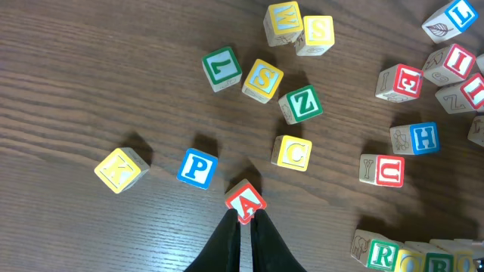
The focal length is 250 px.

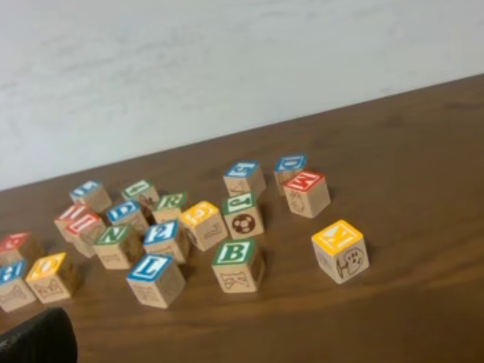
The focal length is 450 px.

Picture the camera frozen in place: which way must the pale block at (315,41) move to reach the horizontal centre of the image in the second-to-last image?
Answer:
left
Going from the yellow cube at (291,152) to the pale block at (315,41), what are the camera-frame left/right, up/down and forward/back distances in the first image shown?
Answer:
25 mm to the right / 108 mm up / 7 mm forward
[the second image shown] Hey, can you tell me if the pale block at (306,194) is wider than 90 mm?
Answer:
no
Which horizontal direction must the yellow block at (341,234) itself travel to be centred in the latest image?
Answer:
left
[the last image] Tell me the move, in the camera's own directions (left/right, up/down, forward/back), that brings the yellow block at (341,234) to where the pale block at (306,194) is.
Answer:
23 mm to the left / 28 mm up / 67 mm forward
